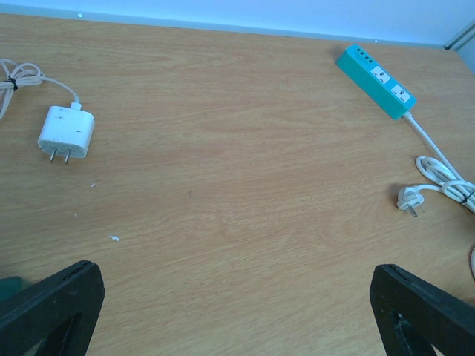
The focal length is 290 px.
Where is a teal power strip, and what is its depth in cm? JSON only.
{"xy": [355, 62], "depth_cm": 52.6}
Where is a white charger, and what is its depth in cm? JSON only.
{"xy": [67, 133], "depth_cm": 28.3}
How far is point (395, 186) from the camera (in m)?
0.449
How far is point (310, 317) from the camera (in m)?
0.309
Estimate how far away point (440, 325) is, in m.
0.064
